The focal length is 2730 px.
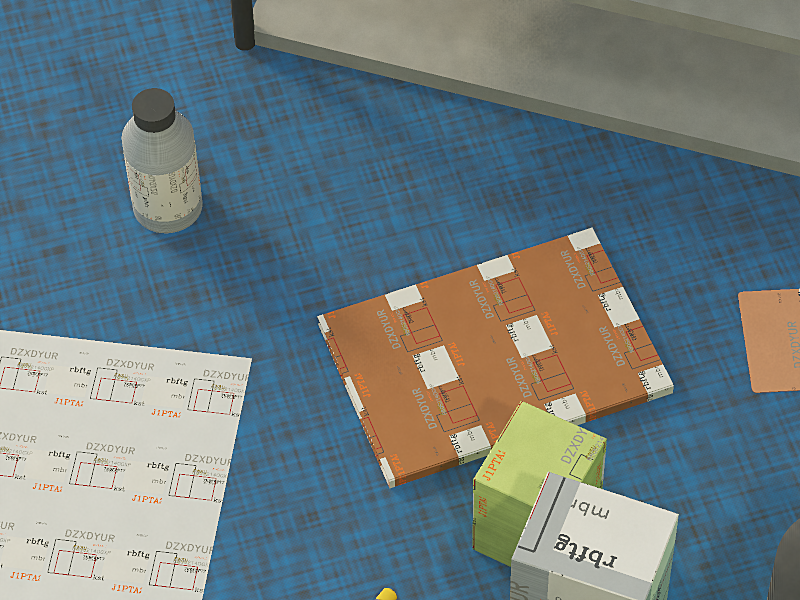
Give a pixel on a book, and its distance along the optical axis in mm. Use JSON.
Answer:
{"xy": [491, 354], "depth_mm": 1937}

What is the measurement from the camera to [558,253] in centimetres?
198.5

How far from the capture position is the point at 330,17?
6.905 ft

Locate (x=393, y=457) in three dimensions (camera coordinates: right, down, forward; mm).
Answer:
(-4, 109, 1891)

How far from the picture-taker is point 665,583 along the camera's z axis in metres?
1.744

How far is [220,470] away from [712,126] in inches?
18.03

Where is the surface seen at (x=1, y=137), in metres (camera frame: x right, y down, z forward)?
(-0.301, -0.123, 2.066)

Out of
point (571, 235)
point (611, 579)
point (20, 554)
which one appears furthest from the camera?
point (571, 235)

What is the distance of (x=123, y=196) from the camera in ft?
6.670

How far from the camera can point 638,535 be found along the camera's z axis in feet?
5.523

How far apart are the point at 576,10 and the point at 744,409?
368mm

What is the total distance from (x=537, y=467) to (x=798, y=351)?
0.262m

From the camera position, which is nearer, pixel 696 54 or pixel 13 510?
pixel 13 510

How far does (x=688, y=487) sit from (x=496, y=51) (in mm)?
396

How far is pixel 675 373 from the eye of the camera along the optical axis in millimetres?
1938

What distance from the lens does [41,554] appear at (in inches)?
73.39

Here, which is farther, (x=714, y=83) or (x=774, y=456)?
(x=714, y=83)

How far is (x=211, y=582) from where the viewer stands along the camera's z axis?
6.070 ft
